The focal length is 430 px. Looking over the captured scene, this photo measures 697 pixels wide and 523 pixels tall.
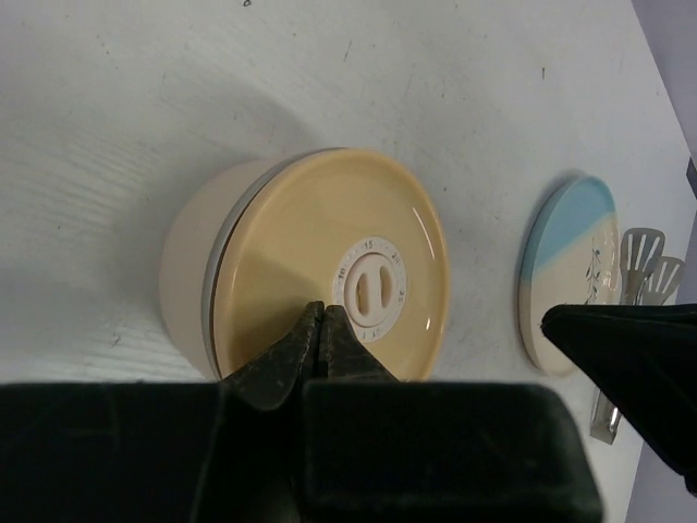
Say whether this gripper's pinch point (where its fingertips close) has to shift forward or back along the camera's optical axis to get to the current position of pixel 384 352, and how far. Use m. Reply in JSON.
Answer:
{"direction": "back", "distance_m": 0.052}

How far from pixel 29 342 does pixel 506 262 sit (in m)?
0.333

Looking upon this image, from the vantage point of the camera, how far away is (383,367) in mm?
88

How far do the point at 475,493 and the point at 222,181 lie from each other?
181mm

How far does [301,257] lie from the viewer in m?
0.145

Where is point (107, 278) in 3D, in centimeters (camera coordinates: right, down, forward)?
(-9.5, 0.5, 17.4)

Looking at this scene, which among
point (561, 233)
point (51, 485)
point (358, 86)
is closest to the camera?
point (51, 485)

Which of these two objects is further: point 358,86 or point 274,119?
point 358,86

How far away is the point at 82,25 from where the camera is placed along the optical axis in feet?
0.519

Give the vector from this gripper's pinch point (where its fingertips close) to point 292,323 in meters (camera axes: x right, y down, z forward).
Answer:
(-0.011, 0.002, -0.006)

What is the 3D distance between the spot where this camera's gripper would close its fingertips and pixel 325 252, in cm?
2.2

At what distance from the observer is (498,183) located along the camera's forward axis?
1.129 ft

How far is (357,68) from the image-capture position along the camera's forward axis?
241 mm

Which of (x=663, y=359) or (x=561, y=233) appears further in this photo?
(x=561, y=233)

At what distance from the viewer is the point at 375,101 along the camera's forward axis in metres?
0.253

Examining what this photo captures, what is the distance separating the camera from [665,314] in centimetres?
17.0

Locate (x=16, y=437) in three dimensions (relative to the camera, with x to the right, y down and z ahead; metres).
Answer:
(-0.024, 0.013, 0.031)

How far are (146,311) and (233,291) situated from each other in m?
0.079

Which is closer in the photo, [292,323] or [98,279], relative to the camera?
[292,323]

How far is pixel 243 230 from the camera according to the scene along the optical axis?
0.128m

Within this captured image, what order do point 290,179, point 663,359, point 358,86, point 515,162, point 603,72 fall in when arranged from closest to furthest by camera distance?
1. point 290,179
2. point 663,359
3. point 358,86
4. point 515,162
5. point 603,72

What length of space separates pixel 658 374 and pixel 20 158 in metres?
0.255

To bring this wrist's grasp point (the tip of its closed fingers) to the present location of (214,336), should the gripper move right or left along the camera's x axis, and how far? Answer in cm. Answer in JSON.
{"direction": "left", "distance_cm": 3.3}

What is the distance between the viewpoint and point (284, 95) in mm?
215

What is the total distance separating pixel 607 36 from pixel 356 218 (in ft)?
1.448

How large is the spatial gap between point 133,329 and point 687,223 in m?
0.868

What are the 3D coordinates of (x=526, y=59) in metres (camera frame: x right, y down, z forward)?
(0.153, -0.170, 0.348)
